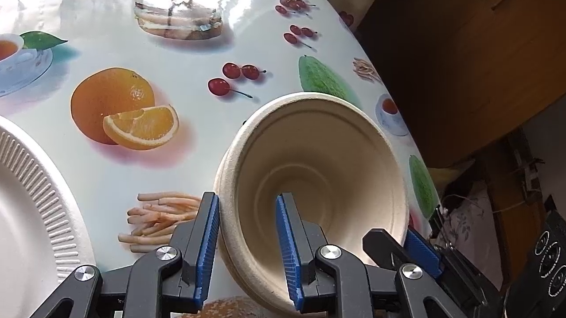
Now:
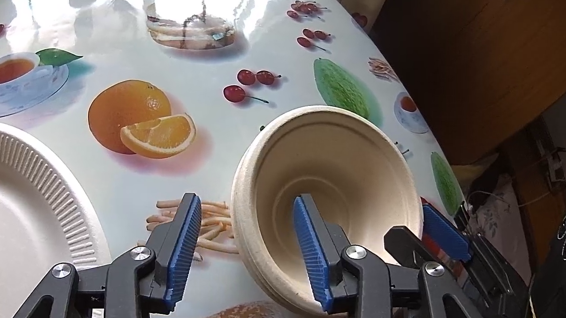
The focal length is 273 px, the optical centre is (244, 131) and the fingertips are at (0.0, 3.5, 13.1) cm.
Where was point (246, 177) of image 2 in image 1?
[229, 169]
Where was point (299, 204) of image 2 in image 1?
[279, 203]
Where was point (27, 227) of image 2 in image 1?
[8, 219]
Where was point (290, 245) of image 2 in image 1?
[272, 239]
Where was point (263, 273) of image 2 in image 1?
[240, 269]
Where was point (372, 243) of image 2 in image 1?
[353, 241]
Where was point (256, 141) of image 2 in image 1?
[240, 132]
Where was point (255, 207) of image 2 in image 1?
[237, 200]
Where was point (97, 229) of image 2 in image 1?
[79, 223]
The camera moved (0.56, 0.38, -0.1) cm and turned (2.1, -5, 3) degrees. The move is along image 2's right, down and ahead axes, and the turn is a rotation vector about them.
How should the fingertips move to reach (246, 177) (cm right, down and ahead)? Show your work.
In image 1: (229, 169)
Lens distortion: small
With the camera's turn undone = (229, 169) rotated by (-2.1, 5, -3) degrees = (255, 179)
Shift in x = 255 - 246 = 9 px, too small to triangulate
Estimated depth ≈ 13.6 cm
Right of the camera = (x - centre x) · depth / focal length = (246 - 244) · 13.6 / 273 = 0.1 cm
Down from the camera = (y - centre y) · depth / focal length = (177 - 131) · 13.6 / 273 = 2.3 cm
Offset = (right, down, depth) - fingertips = (0.1, 2.3, 13.6) - (0.0, 3.5, 13.1) = (0.1, -1.2, 0.5) cm
If I closed now, would that point be between the fingertips? maybe
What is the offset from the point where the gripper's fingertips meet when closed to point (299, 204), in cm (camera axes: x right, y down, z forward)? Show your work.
In image 1: (279, 203)
Lens distortion: small
With the camera's turn undone = (279, 203) rotated by (-2.1, 5, -3) degrees = (308, 212)
Shift in x = 308 - 299 = 9 px, too small to triangulate
Estimated depth ≈ 11.2 cm
Right of the camera = (x - centre x) · depth / focal length = (299 - 244) · 11.2 / 273 = 2.3 cm
Down from the camera = (y - centre y) · depth / focal length = (204 - 131) · 11.2 / 273 = 3.0 cm
Offset = (right, down, depth) - fingertips = (2.3, 3.0, 11.2) - (0.0, 3.5, 13.1) = (2.3, -0.5, -1.9) cm
If I closed now, would that point be between the fingertips? maybe
